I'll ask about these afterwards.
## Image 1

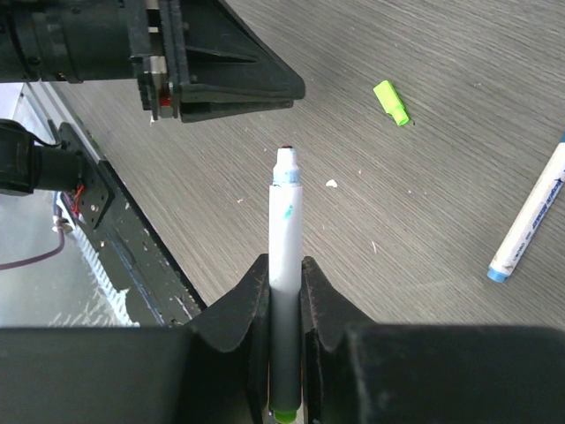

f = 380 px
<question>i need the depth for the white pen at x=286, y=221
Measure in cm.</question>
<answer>10.4</answer>
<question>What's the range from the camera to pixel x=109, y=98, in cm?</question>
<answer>55.7</answer>
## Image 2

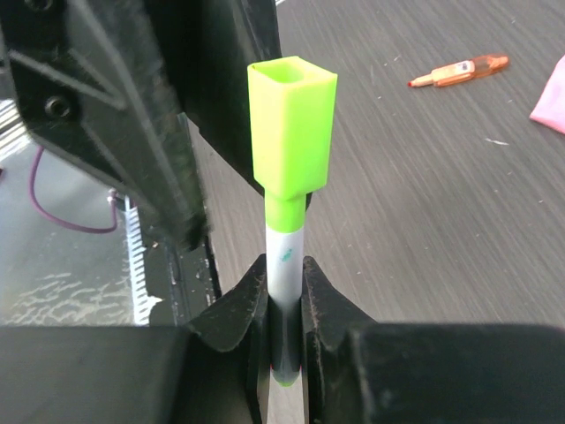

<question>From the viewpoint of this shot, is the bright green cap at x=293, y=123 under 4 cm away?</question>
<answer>nope</answer>
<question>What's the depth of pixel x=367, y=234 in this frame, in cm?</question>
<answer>44.3</answer>
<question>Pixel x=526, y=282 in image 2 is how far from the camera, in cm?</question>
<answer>35.9</answer>
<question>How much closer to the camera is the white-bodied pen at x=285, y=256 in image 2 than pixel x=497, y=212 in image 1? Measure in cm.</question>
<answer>15.4</answer>
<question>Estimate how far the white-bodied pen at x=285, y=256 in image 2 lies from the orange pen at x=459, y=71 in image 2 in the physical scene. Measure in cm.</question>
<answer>46.4</answer>
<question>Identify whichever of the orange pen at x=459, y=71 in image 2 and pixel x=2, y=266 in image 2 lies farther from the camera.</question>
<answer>pixel x=2, y=266 in image 2</answer>
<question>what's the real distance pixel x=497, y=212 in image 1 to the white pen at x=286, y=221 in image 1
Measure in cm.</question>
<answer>20.1</answer>
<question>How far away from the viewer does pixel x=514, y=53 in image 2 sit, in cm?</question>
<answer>45.6</answer>
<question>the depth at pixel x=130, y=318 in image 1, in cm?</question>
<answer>49.0</answer>
